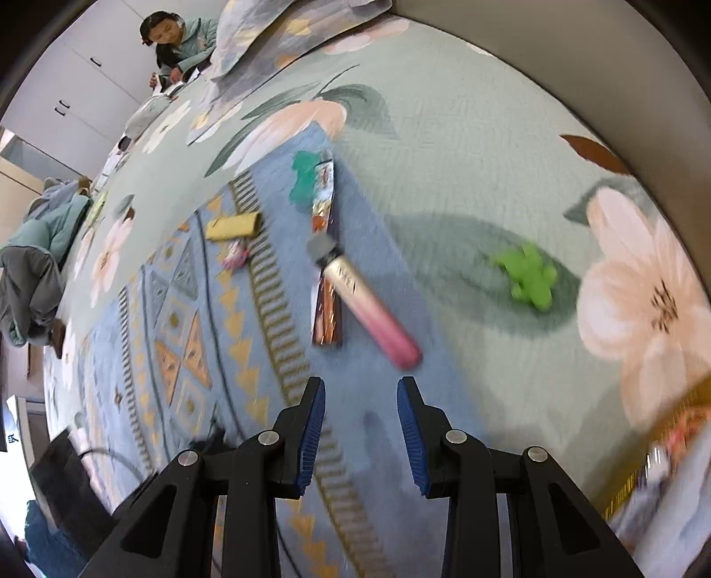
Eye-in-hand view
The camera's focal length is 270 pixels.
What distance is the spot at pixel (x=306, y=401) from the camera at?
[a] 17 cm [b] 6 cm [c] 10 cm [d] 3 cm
c
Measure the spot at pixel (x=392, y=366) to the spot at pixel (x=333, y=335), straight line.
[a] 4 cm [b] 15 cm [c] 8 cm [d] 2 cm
a
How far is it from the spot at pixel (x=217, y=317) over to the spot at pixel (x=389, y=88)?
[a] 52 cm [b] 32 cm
b
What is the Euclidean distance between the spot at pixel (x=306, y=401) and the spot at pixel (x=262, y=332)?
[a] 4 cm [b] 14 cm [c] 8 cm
b
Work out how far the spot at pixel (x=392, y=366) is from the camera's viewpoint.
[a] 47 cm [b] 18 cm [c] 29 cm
b
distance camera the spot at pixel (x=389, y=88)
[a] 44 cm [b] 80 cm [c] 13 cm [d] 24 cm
d
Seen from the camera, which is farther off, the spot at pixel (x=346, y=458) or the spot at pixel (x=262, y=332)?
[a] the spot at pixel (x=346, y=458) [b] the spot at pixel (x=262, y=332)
b
